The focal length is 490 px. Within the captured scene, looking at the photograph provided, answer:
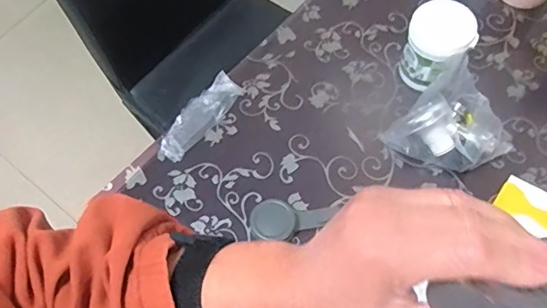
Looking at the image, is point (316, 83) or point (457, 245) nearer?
point (457, 245)

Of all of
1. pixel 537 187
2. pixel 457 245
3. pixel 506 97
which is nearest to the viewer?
pixel 457 245

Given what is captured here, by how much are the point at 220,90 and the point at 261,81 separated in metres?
0.065

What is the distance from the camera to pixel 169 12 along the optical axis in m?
1.109

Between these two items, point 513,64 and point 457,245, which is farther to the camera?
point 513,64

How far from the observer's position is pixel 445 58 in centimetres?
66.4

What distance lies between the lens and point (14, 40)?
1.846 metres

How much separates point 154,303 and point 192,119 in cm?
48.0

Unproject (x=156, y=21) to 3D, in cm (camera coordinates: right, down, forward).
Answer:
(-25.8, -28.7, 109.5)

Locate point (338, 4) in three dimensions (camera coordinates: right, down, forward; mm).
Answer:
(105, -242, 829)

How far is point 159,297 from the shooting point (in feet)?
0.877

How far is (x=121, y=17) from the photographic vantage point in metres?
1.027

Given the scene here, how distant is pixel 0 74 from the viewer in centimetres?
186.0

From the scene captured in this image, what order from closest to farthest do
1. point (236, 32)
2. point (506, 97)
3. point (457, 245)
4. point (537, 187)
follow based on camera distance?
1. point (457, 245)
2. point (537, 187)
3. point (506, 97)
4. point (236, 32)

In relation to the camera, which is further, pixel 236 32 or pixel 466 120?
pixel 236 32

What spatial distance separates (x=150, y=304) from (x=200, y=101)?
0.493m

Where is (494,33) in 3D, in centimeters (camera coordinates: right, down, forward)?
(33.9, -18.2, 78.1)

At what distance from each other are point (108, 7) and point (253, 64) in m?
0.405

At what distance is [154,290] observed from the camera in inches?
10.52

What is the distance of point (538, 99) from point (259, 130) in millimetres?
405

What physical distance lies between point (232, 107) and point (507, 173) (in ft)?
1.287

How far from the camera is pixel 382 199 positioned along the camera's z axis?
0.233 meters

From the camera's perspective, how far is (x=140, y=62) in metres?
1.099
